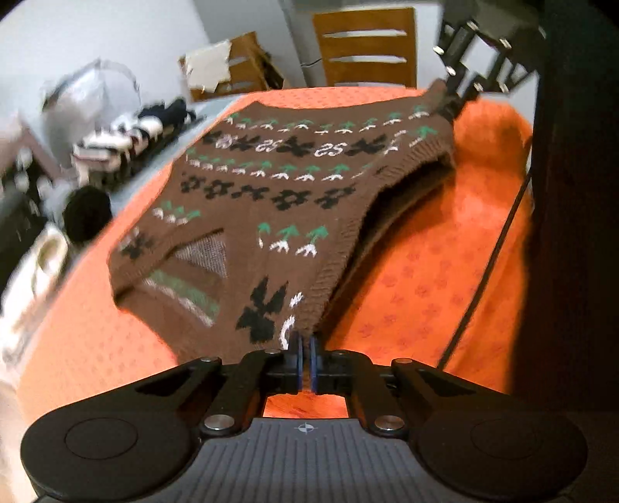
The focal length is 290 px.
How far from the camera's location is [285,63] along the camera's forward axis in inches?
44.47

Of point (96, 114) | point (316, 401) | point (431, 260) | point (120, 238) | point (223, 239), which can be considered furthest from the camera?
point (96, 114)

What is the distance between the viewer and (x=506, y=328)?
0.178m

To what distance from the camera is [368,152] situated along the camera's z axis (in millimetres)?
300

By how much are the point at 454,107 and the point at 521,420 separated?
0.300 meters

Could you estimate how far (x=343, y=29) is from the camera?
0.832 m

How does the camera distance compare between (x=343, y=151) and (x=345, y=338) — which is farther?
(x=343, y=151)

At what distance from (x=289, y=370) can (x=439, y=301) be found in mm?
153

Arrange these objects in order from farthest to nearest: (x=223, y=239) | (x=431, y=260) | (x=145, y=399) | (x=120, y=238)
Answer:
(x=120, y=238), (x=223, y=239), (x=431, y=260), (x=145, y=399)

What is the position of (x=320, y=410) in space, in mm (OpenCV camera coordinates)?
(10, 97, 184)

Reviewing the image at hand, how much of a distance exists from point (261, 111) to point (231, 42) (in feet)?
2.671

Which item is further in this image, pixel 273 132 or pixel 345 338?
pixel 273 132

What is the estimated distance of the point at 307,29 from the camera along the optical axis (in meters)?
0.962

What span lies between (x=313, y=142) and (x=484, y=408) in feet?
1.187

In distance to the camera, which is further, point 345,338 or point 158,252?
point 158,252

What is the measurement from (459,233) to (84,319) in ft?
1.488

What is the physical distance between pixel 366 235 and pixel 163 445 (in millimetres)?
206

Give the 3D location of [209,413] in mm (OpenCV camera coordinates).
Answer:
(-23, 34, 61)

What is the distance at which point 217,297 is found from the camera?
25.3cm

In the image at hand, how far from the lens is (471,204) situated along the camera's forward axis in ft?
0.826

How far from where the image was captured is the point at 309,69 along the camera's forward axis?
112.0 cm

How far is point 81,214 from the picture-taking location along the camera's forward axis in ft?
1.223

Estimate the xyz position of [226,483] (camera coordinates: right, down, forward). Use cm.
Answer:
(-1.5, 4.0, 4.2)
